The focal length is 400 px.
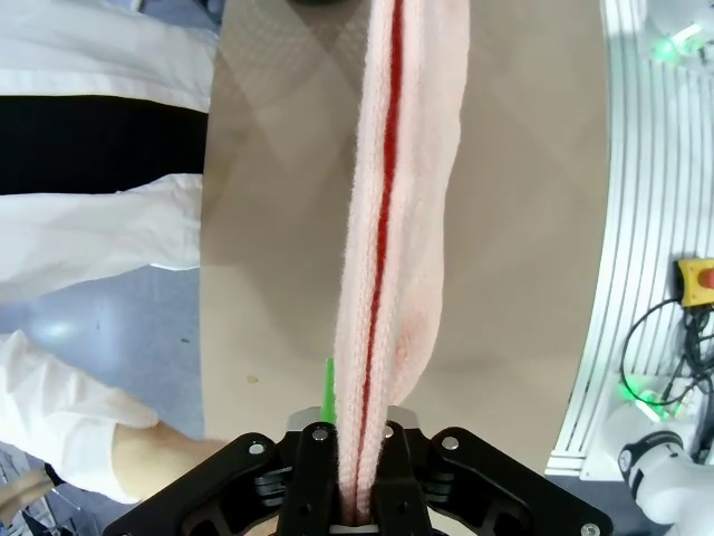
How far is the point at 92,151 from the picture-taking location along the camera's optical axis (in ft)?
1.253

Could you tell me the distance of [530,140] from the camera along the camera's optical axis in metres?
0.484

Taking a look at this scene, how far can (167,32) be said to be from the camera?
1.519 ft

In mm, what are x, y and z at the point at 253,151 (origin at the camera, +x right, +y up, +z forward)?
(-152, 184, 572)

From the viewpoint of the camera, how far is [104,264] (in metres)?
0.462

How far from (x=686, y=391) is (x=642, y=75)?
0.576 metres

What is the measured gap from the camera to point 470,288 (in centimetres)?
53.3

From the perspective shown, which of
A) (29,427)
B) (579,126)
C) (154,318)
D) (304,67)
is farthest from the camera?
(154,318)

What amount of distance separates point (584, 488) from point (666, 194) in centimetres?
162.4

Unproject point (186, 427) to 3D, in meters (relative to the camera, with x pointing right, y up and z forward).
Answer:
(-0.848, -0.763, 1.811)

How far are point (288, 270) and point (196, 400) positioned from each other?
1.478 meters

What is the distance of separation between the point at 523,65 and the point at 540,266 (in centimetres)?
27.7

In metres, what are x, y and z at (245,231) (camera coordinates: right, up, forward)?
(-0.166, 0.065, 0.594)

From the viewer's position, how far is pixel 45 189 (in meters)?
0.331

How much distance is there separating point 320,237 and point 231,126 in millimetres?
224

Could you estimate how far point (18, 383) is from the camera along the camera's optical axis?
306 millimetres

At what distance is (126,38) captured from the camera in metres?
0.398

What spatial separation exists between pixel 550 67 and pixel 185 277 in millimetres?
1609

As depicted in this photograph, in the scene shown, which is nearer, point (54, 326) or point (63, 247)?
point (63, 247)

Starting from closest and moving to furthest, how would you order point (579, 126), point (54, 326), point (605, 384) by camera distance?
1. point (579, 126)
2. point (605, 384)
3. point (54, 326)

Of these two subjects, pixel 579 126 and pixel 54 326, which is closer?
pixel 579 126

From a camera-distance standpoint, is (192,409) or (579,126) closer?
(579,126)

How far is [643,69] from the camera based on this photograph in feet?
1.728
